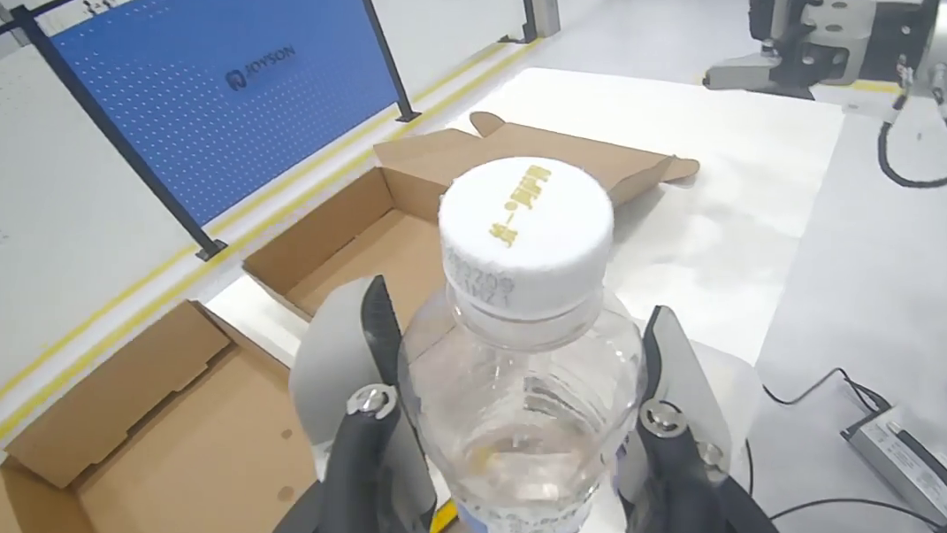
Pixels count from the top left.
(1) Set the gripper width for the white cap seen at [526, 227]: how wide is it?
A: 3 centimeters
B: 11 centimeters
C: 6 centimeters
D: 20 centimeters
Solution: A
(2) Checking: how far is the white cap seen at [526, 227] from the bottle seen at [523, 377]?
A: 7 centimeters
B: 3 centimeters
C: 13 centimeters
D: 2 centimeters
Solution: B
